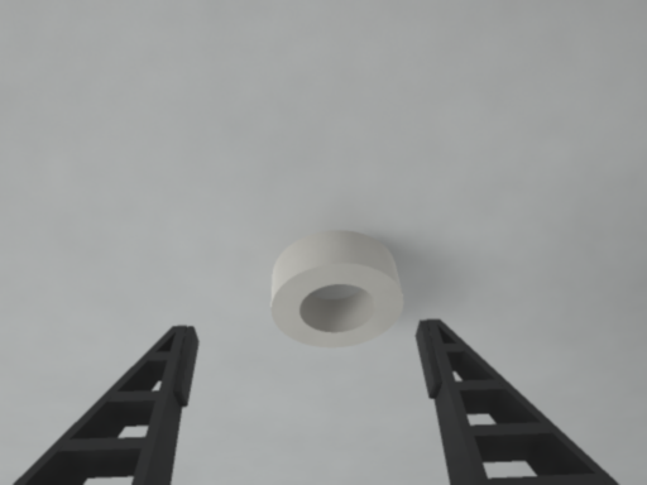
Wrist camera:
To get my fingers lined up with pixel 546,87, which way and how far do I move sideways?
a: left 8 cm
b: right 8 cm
b
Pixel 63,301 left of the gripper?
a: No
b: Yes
b
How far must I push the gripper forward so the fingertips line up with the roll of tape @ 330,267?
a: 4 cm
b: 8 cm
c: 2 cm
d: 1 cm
a
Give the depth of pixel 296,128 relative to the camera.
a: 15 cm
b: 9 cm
a
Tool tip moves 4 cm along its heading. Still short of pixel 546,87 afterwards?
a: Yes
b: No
a
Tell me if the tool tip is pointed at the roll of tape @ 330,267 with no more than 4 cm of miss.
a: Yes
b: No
a
